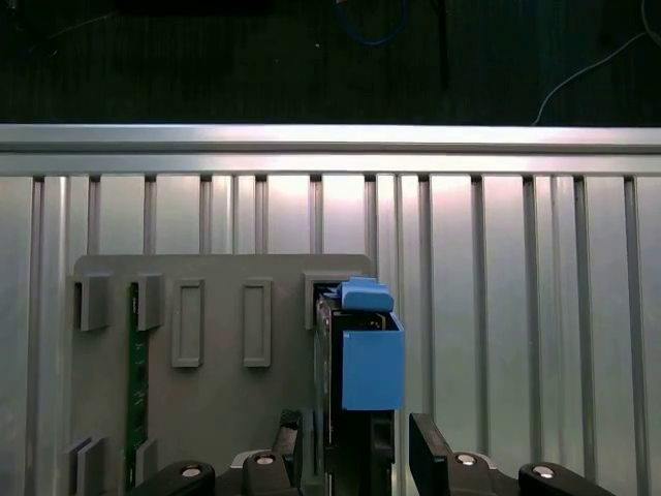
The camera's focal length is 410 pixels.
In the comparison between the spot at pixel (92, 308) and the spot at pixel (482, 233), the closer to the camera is the spot at pixel (92, 308).
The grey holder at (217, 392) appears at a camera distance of 10.9 inches.
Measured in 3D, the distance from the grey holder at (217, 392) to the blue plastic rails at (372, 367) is 7.1 inches.
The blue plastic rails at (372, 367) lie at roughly 5.3 inches from the camera.
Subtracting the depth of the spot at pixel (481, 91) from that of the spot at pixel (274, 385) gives -34.3 inches.
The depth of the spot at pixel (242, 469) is 4.1 inches.
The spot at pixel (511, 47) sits 45.8 inches from the camera.
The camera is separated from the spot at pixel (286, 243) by 11.5 inches.
